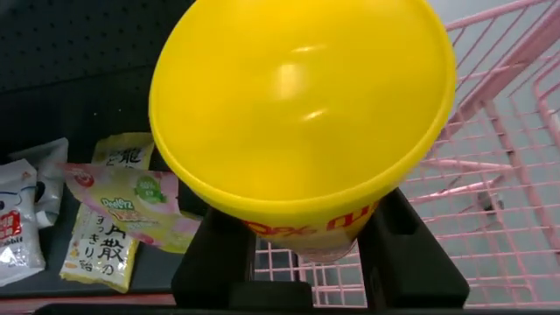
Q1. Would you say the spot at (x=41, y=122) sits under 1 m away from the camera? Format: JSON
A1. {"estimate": true}

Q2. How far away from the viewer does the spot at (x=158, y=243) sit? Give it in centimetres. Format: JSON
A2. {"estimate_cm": 40.8}

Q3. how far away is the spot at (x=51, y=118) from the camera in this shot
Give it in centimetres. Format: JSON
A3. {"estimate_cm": 51.0}

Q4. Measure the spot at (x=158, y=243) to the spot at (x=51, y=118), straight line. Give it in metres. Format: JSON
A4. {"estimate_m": 0.321}

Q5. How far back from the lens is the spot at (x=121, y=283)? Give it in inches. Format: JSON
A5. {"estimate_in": 17.5}

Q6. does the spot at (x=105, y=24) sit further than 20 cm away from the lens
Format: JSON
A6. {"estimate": true}

